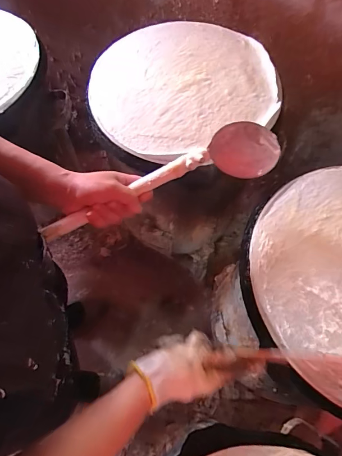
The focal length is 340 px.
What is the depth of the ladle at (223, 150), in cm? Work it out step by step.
Edges: (39, 230), (281, 154)
True size ≈ 35.3 cm
Size in the image = sqrt((281 - 39)^2 + (230 - 154)^2) = 254 px
Distance from the camera = focal length * true size / size in the image = 340 * 35.3 / 254 = 47.3 cm
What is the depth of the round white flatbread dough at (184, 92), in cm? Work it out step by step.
Edges: (87, 92), (281, 92)
True size ≈ 39.7 cm
Size in the image = 281 - 87 = 194 px
Distance from the camera = focal length * true size / size in the image = 340 * 39.7 / 194 = 69.6 cm
